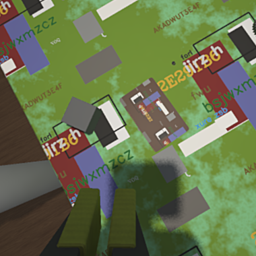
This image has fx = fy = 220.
viewer distance to pixel [125, 159]	291 mm
the block at [82, 115] distance to camera	268 mm
camera depth of the card at [154, 114]	292 mm
depth reading for pixel [114, 179]	291 mm
distance camera to pixel [118, 121]	297 mm
range the block at [82, 115] to the card at [154, 114]	92 mm
pixel [158, 55] depth from viewpoint	299 mm
distance camera to pixel [197, 3]	300 mm
